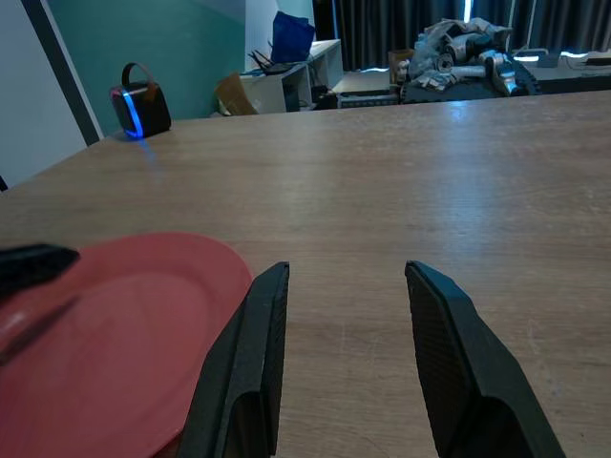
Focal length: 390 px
Q: What is the depth value of the surface at [491, 310]?
[a] 219 millimetres
[b] 145 millimetres
A: a
Q: What is the depth value of the surface at [434, 319]?
[a] 53 millimetres
[b] 33 millimetres
[c] 85 millimetres
A: c
Q: Need depth of the surface at [217, 343] from the camera.
[a] 152 millimetres
[b] 77 millimetres
A: b
Q: the surface at [460, 389] or the surface at [207, 153] nearer to camera
[a] the surface at [207, 153]
[b] the surface at [460, 389]
A: b
Q: What's the range from the camera to the surface at [358, 405]?
[a] 96 millimetres
[b] 339 millimetres
[c] 638 millimetres
[d] 180 millimetres
A: d
Q: What's the distance from my viewpoint to the surface at [276, 159]?
[a] 777 millimetres
[b] 1275 millimetres
[c] 473 millimetres
A: c
Q: So how far is the surface at [434, 319] from the surface at [207, 153]?
[a] 493 millimetres
[b] 889 millimetres
[c] 2900 millimetres
[d] 1606 millimetres
A: a
Q: Measure the surface at [217, 343] to the surface at [460, 389], straight line.
[a] 47 millimetres
[b] 88 millimetres
[c] 25 millimetres
A: a
